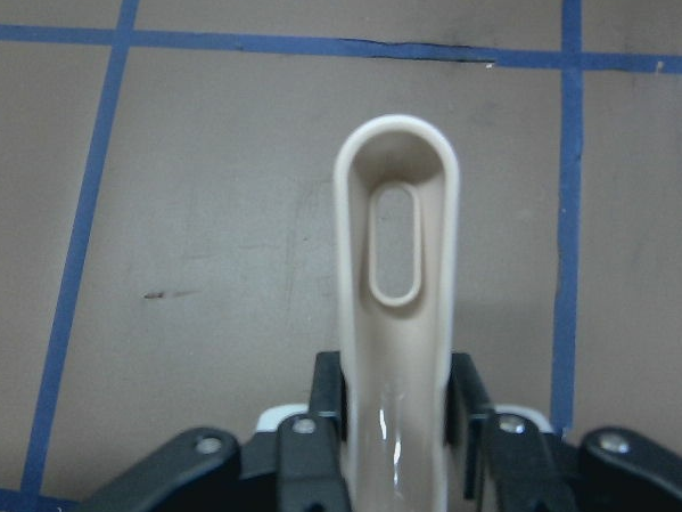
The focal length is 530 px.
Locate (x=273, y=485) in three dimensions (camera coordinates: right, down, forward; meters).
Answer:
(-0.013, 0.045, 0.103)

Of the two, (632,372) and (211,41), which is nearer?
(632,372)

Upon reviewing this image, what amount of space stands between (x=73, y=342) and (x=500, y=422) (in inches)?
9.04

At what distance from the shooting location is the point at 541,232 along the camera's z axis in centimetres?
24.6

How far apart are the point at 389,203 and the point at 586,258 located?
95 millimetres

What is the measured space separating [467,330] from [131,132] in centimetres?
20.3

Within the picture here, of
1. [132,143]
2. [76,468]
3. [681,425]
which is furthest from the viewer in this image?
[132,143]

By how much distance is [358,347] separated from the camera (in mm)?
154

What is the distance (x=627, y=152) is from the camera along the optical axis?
249mm

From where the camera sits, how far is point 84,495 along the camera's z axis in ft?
0.808

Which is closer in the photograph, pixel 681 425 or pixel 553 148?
pixel 681 425

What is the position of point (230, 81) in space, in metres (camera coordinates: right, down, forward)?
(-0.059, -0.094, 0.286)

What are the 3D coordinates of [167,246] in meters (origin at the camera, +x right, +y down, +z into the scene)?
(-0.087, -0.005, 0.269)

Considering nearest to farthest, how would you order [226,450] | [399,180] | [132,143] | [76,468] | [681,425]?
[226,450] → [399,180] → [681,425] → [76,468] → [132,143]

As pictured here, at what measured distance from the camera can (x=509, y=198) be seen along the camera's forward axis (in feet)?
0.824

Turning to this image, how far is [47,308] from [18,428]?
5.9 cm

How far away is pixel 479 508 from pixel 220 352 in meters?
0.171

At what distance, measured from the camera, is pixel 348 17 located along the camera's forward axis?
28.5 centimetres

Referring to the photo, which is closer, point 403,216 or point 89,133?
point 403,216

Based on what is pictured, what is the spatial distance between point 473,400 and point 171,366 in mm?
175

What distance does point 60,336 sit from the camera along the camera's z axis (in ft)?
0.870

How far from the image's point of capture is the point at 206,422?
0.247 m

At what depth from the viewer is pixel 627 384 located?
0.226 m
